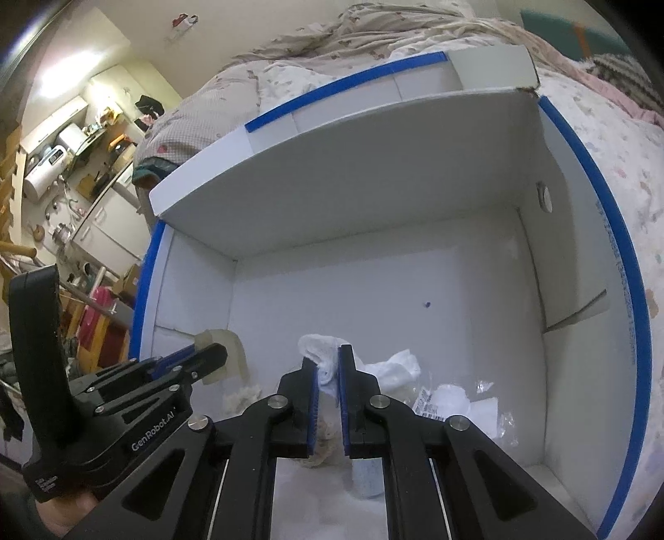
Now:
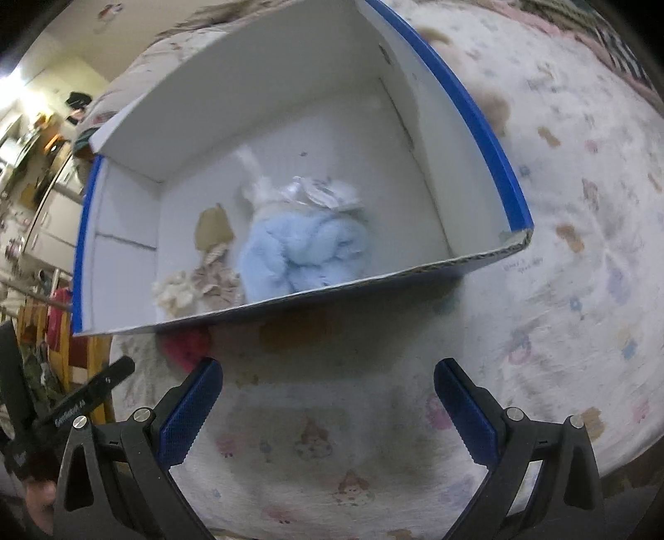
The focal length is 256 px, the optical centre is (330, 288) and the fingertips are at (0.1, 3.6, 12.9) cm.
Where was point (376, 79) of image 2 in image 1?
[512, 209]
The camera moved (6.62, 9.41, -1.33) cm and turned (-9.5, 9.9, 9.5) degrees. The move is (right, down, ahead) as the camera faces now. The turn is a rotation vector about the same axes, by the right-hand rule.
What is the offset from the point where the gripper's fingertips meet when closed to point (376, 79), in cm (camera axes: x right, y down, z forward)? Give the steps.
In image 1: (512, 209)
Lens distortion: too large to triangulate
Depth by eye ≈ 19.7 cm
Right of the camera ≈ 4.8 cm
Down from the camera ≈ -21.6 cm
From the fingertips = (right, down, depth) - fingertips = (4.8, -21.6, 19.7) - (0.1, 3.6, 12.9) = (4.7, -25.2, 6.8) cm
Would closing now pinch that exact spot? no
